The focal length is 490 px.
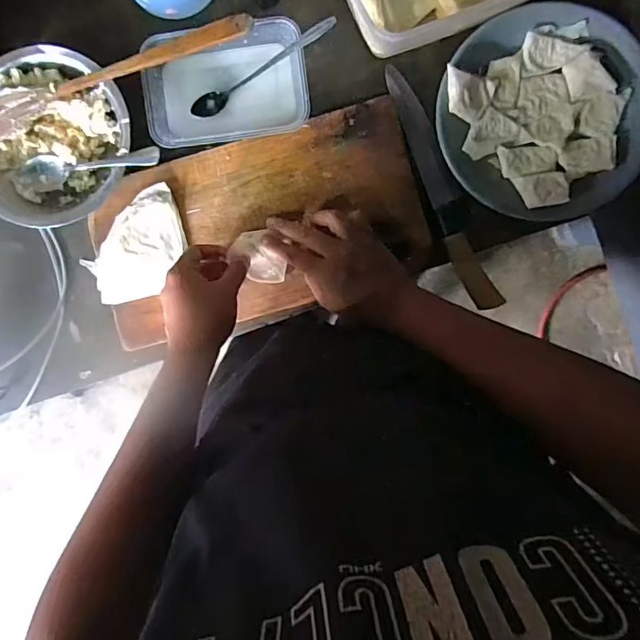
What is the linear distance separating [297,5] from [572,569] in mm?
553

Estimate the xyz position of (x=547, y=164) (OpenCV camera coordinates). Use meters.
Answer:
(0.238, -0.168, 0.522)

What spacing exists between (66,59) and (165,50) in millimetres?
107

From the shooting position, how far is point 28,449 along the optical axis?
145.9 centimetres

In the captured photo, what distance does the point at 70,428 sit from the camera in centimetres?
143.0

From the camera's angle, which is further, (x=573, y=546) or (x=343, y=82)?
(x=343, y=82)

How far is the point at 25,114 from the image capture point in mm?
484

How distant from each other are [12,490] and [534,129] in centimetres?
167.8

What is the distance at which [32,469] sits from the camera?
1483mm

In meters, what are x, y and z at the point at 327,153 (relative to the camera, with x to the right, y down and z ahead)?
(0.006, -0.183, 0.515)

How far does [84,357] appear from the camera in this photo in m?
0.568

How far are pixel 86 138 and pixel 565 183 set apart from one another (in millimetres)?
514

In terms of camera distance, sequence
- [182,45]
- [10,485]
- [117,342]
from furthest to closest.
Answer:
1. [10,485]
2. [117,342]
3. [182,45]

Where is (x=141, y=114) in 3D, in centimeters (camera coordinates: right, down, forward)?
(-18.9, -21.8, 48.1)

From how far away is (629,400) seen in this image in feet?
1.298

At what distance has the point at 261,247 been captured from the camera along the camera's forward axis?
51.6cm

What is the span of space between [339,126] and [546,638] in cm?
45.2

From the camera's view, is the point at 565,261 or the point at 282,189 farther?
the point at 565,261

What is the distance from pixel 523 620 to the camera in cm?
19.2

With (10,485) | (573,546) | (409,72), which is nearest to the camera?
(573,546)

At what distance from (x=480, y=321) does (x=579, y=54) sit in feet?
0.989

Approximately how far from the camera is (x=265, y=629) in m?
0.220

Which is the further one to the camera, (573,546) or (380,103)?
(380,103)
